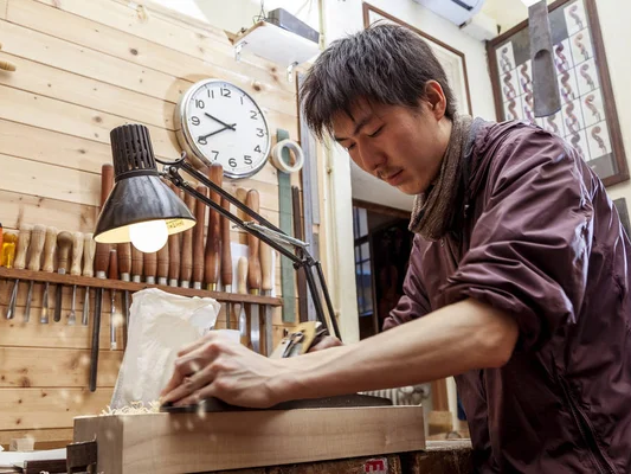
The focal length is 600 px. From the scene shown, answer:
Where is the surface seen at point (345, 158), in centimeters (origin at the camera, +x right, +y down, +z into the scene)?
(17, -45, 343)

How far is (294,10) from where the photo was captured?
3.46 m

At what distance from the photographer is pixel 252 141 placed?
9.82 ft

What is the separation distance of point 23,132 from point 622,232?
2.13m

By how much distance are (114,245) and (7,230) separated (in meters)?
0.38

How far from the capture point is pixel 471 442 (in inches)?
51.5

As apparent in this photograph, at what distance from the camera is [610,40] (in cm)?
349

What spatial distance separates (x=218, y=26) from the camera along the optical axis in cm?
310

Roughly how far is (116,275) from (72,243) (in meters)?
0.21

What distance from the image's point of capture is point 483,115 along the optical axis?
4093mm

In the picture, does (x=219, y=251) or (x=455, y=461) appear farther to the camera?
(x=219, y=251)

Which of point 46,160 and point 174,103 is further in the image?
point 174,103

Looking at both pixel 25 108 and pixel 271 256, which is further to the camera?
pixel 271 256

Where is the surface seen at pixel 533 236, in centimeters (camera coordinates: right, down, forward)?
(31, 0, 85)

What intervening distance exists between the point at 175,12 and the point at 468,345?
260 centimetres

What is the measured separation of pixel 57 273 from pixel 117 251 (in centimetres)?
26

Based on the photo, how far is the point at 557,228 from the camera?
868 millimetres

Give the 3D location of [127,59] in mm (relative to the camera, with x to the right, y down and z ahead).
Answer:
(-845, -794, 2707)

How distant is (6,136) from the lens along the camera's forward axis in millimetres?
2290

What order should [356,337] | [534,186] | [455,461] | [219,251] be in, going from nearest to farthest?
[534,186] → [455,461] → [219,251] → [356,337]

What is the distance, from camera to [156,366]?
1950 mm

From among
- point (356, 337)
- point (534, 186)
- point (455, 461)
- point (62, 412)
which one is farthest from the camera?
point (356, 337)

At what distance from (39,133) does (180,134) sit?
0.61m
